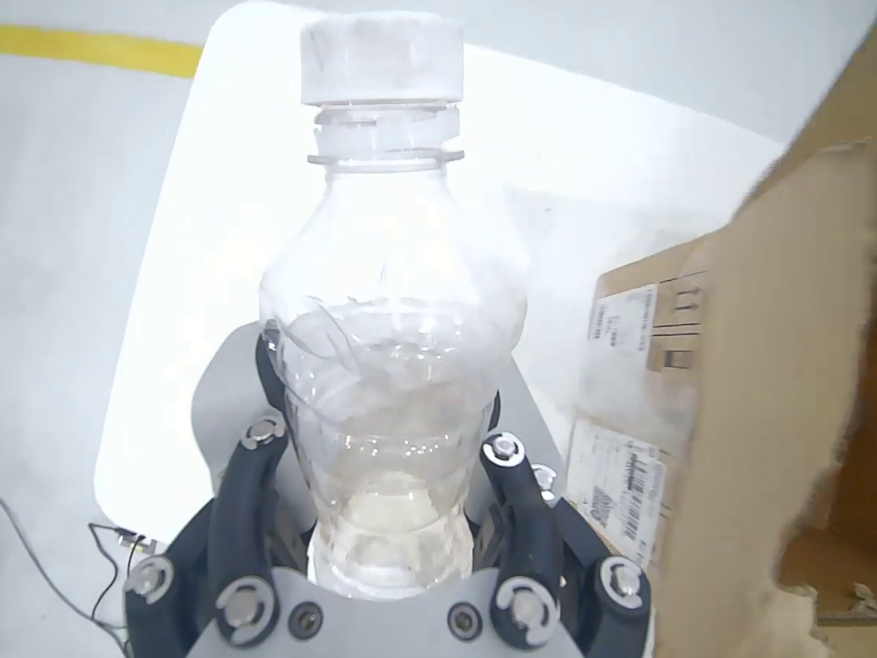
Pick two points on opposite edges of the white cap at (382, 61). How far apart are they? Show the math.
Actual size ≈ 1.6 cm
Endpoints: (381, 12), (383, 100)
Size in the image = √((383 − 381)² + (100 − 12)²) = 88 px
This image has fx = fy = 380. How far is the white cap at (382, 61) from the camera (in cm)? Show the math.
Distance = focal length × actual size / size in the image = 380 × 1.6 / 88 = 6.9 cm
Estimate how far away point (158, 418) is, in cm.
40.1
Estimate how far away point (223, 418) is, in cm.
9.5
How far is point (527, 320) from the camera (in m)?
0.372
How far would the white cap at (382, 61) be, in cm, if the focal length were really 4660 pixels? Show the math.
Distance = focal length × actual size / size in the image = 4660 × 1.6 / 88 = 84.7 cm
